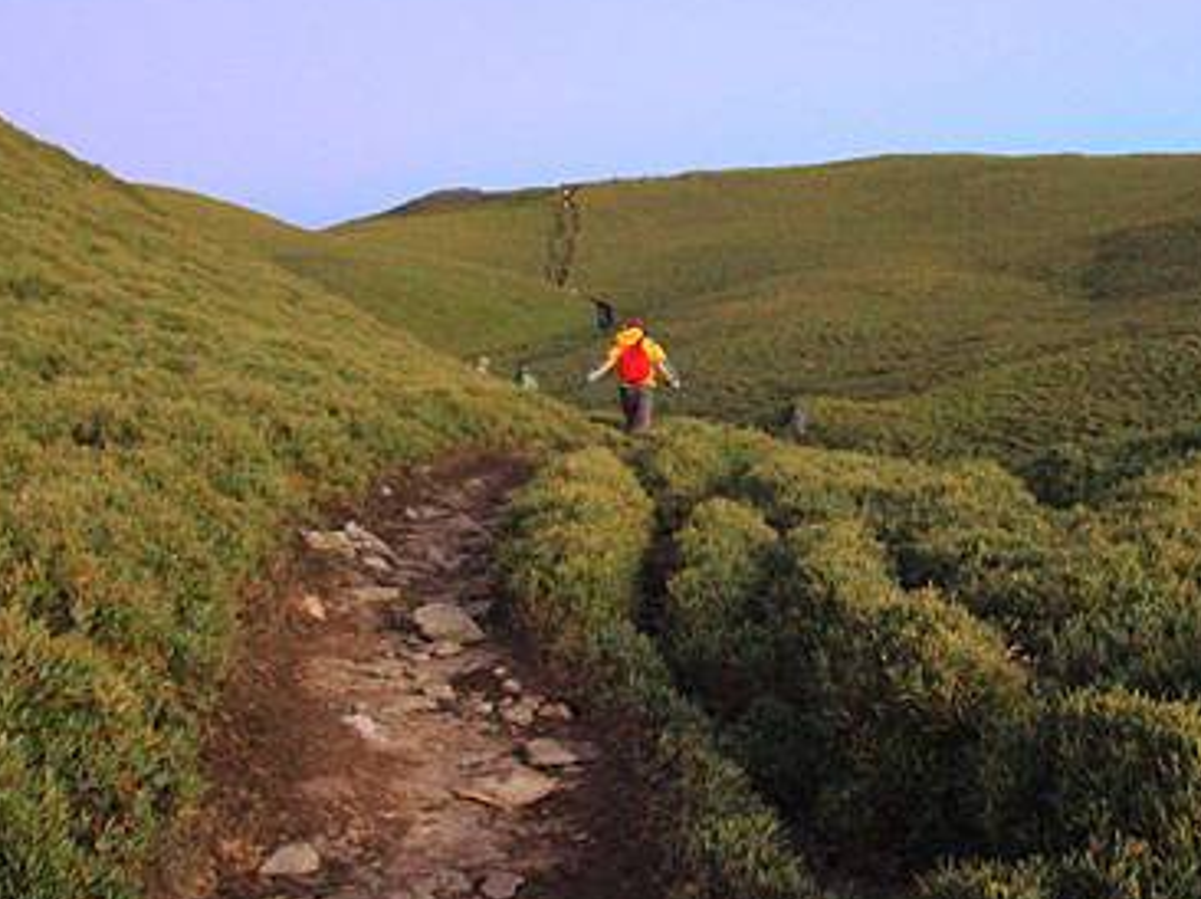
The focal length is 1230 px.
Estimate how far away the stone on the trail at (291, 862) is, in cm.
677.3
